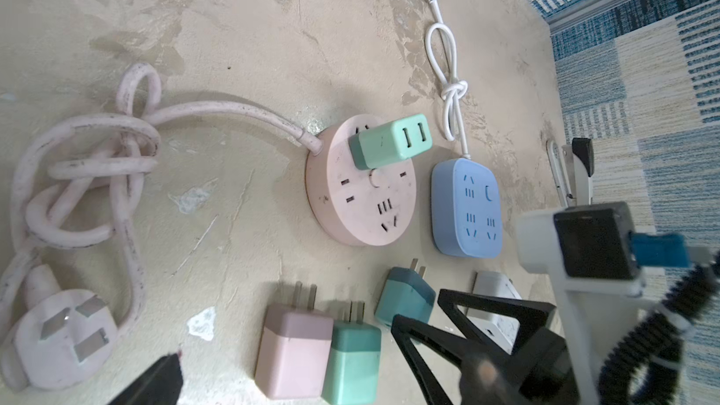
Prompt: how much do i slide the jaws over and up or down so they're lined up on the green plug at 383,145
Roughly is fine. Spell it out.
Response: right forty-four millimetres / up thirteen millimetres

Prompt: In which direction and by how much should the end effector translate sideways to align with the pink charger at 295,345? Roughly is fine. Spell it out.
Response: left fourteen millimetres

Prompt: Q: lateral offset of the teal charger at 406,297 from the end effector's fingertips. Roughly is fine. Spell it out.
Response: right seventy-three millimetres

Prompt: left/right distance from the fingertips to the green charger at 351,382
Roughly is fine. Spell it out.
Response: right twenty-two millimetres

